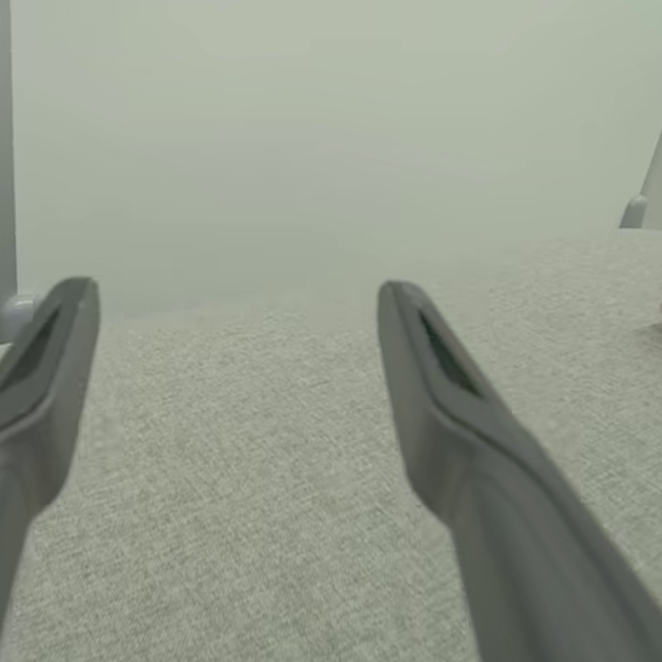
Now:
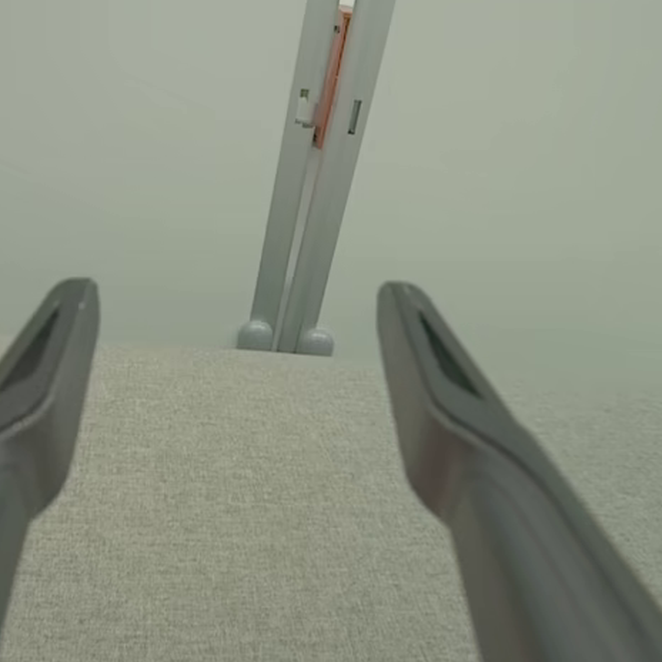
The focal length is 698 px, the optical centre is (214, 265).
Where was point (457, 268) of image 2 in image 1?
[174, 180]
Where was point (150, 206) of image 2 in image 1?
out of view
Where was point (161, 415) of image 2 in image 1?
out of view
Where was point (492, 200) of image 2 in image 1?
[196, 87]
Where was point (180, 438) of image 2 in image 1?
out of view
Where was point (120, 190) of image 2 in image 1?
out of view
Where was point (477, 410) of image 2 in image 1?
on the gripper
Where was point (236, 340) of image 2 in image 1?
out of view
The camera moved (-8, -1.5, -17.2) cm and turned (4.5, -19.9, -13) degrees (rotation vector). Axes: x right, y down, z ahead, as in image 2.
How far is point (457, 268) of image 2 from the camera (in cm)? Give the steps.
Same point in image 1: (174, 180)
Lens distortion: small
Without the rotation = (174, 180) rotated by (-4.5, 19.9, 13) degrees = (435, 254)
Shift in x = 435 − 457 = -22 px
Pixels from centre = 435 − 214 = 221 px
Depth = (focal length × move right − pixels from centre × move ahead) ÷ shift = (698 × (-8) − 221 × (-17.2)) ÷ (-22) = (-5584 − (-3801.2)) ÷ (-22) = -1782.8 ÷ (-22) = 81.0 cm
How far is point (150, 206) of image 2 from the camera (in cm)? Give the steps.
Same point in image 1: out of view, so can't triangulate
Estimated depth ≈ 73.7 cm
